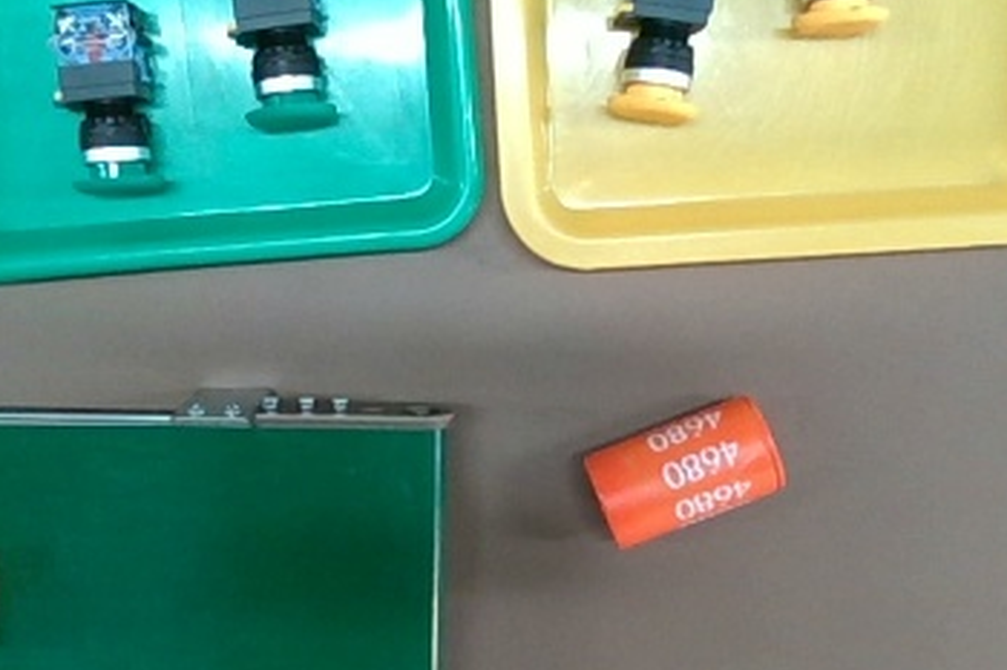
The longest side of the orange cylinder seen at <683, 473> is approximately 83 millimetres.
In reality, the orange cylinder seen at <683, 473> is 46 millimetres wide.
